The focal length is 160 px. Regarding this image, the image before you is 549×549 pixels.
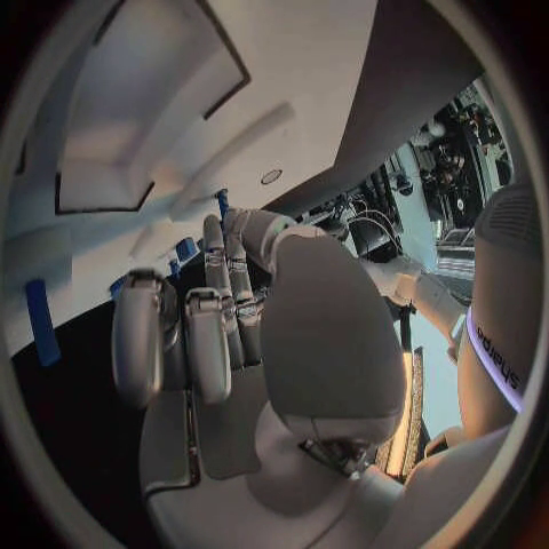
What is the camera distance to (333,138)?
12.5 cm

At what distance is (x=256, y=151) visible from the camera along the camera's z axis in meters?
0.096

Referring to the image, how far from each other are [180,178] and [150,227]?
0.170 feet

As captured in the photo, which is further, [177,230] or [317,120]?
[177,230]

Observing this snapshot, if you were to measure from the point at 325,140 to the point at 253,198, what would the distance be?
0.097 m

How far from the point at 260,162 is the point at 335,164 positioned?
0.157 m

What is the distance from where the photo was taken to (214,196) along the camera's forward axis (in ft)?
0.398

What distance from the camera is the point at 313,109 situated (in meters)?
0.077

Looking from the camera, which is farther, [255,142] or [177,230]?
[177,230]

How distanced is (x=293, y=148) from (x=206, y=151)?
7.5cm

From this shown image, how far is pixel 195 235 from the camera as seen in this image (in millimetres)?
176

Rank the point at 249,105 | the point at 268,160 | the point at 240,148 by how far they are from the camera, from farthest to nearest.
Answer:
the point at 268,160 > the point at 240,148 > the point at 249,105

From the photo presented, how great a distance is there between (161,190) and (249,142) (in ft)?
0.200

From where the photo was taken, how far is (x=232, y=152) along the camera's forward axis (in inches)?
3.33

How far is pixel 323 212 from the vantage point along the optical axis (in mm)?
1409

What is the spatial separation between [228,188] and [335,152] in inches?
5.45

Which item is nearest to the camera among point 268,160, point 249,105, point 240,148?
point 249,105

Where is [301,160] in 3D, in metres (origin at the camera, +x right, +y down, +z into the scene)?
(0.032, -0.094, 0.143)

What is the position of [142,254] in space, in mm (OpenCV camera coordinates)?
(-138, -17, 132)

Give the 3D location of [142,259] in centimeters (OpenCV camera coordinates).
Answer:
(-14.8, -1.3, 14.1)

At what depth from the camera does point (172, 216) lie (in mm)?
112

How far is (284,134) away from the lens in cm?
9.1

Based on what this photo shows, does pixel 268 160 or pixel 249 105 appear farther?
pixel 268 160
